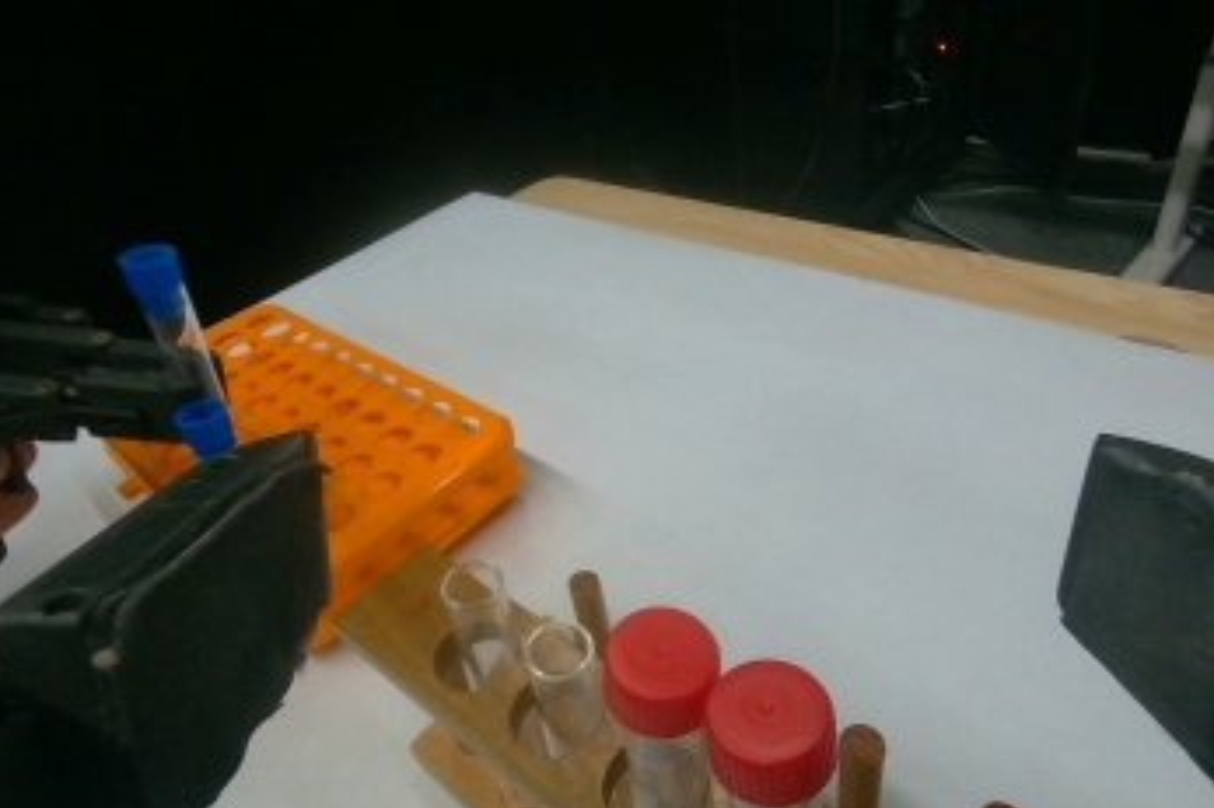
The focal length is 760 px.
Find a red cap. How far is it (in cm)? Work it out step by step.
Location: (659, 641)
Edge pixels: (661, 610), (661, 736)
Span in the image = 736 − 610 = 126 px
Physical span ≈ 2.1 cm
Distance = focal length × physical span / span in the image = 760 × 2.1 / 126 = 12.7 cm
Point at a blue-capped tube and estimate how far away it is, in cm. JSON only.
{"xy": [148, 260], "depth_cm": 24.2}
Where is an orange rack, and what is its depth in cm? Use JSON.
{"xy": [418, 456], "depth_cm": 33.7}
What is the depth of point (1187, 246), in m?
1.513
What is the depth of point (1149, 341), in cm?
40.9
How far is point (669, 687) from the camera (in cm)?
12.7
